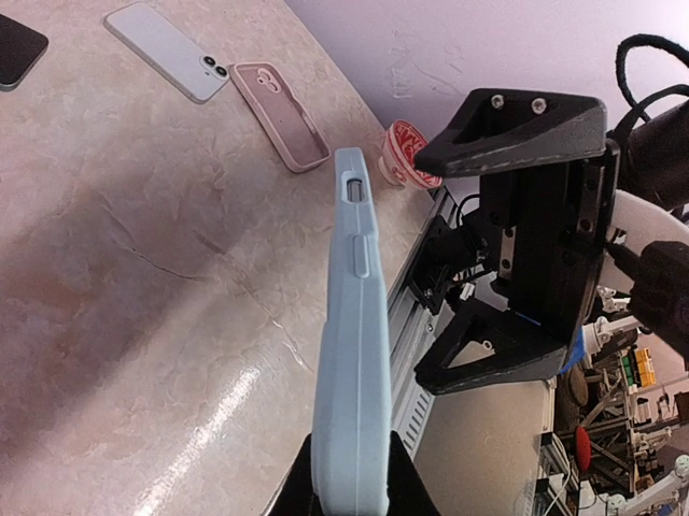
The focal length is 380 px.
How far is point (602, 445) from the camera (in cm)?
278.4
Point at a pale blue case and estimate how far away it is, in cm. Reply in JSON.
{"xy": [354, 356], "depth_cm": 6.7}
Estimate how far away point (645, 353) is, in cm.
288.0
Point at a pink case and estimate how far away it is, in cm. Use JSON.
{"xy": [281, 117], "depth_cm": 41.5}
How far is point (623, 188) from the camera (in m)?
0.183
